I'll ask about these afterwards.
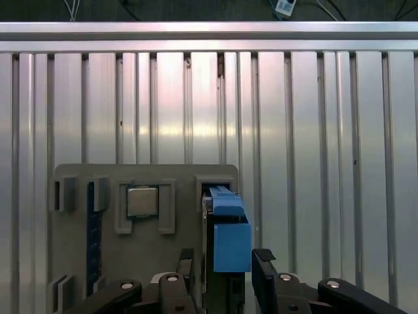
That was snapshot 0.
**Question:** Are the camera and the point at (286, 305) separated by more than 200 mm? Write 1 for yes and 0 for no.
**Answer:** 0

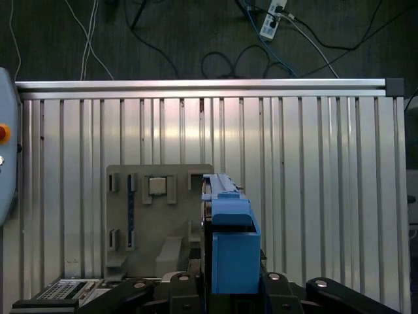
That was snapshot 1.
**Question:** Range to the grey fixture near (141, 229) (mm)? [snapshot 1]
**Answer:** Around 504 mm

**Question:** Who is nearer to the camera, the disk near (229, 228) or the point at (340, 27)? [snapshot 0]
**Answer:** The disk near (229, 228)

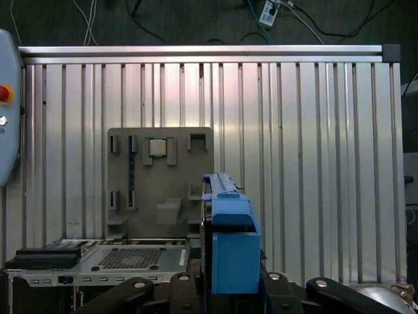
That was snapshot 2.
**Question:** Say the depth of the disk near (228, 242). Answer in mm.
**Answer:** Around 109 mm

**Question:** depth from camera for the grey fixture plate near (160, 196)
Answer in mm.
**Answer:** Around 513 mm

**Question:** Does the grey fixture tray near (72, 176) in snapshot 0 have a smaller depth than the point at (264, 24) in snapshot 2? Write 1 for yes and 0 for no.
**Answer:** 1

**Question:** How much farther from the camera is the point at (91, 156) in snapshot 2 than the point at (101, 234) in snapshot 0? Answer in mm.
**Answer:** 232 mm

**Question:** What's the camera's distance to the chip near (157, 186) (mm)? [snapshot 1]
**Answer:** Around 498 mm

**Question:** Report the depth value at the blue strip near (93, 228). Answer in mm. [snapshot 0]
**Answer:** Around 272 mm

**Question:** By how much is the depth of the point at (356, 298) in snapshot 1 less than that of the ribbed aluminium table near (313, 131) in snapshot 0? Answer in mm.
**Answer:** 210 mm

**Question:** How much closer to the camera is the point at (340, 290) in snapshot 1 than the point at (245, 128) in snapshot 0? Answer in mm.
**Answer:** 203 mm

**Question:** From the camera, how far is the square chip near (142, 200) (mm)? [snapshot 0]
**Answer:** Around 282 mm

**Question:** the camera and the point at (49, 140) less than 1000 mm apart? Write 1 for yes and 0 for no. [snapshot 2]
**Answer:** 1

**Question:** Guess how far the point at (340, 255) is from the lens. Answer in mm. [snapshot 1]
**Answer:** Around 523 mm

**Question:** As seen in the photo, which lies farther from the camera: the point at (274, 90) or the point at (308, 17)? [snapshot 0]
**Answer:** The point at (308, 17)

